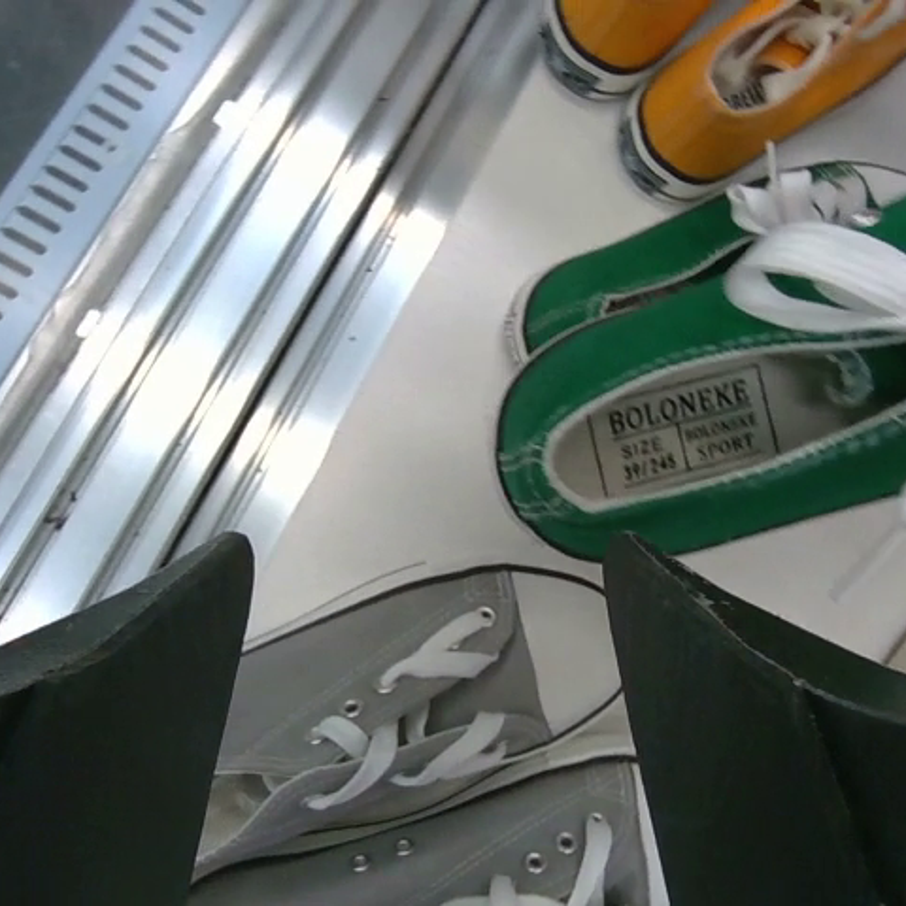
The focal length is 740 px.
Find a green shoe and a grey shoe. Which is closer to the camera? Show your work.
Green shoe: pixel (689, 423), depth ≈ 18.2 cm
Grey shoe: pixel (412, 697), depth ≈ 27.7 cm
Compare the depths: 18.2 < 27.7
Answer: green shoe
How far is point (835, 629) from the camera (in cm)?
39.5
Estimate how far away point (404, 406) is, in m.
0.345
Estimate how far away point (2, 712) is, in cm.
6.7
